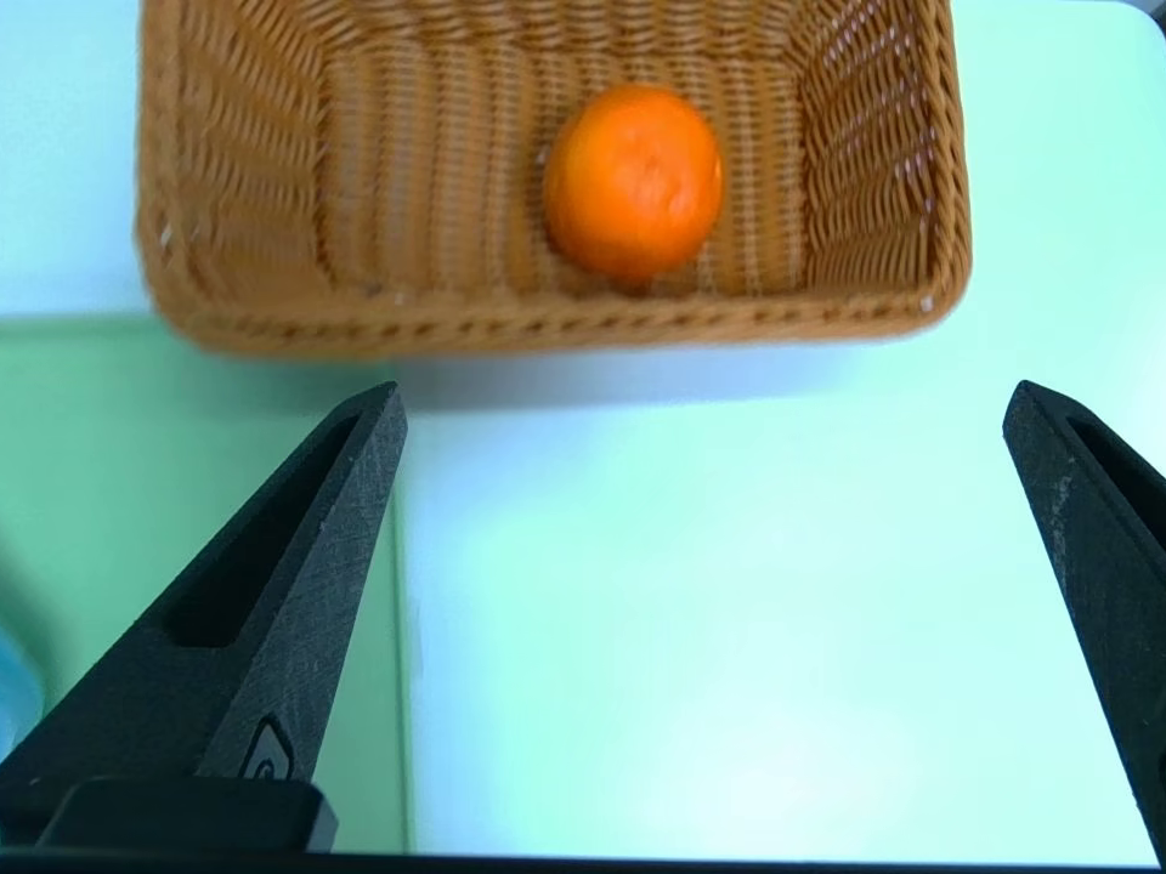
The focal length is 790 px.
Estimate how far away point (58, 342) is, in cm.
33.4
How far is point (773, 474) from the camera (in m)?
0.363
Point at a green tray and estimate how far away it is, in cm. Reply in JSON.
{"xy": [63, 441], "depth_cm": 32.9}
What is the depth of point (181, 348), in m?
0.339
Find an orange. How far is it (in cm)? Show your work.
Pixel: (635, 174)
Edges: (632, 85), (632, 281)
Size in the image = 281 - 85 = 196 px
Actual size ≈ 7.2 cm
Depth = focal length × actual size / size in the image = 790 × 7.2 / 196 = 29.0 cm
